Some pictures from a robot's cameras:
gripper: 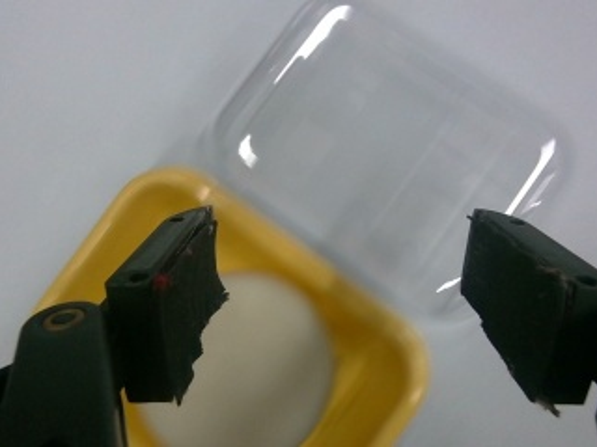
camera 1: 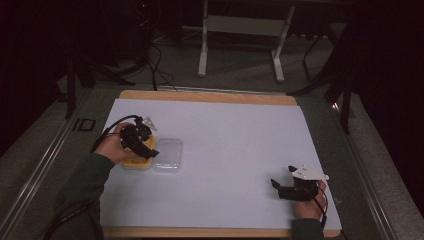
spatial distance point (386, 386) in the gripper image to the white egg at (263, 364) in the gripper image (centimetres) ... 4.5
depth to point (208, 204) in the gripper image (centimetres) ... 14.8
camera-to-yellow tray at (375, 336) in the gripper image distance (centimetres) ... 14.1
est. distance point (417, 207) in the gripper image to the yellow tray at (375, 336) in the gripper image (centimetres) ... 6.3
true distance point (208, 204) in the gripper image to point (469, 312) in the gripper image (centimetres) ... 11.6
